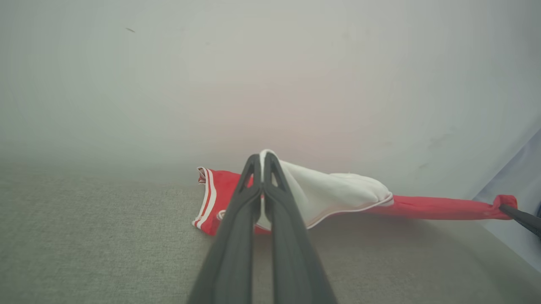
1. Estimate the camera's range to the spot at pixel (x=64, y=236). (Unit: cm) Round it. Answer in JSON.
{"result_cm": 17}
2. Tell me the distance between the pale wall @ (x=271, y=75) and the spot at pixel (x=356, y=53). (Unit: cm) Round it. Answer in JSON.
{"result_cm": 19}
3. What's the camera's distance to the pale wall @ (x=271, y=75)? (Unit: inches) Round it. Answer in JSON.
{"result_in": 16}
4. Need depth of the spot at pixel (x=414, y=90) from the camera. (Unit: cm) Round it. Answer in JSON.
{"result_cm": 52}
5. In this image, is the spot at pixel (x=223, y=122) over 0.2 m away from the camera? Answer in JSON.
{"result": true}
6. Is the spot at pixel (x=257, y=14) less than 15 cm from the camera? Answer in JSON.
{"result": false}
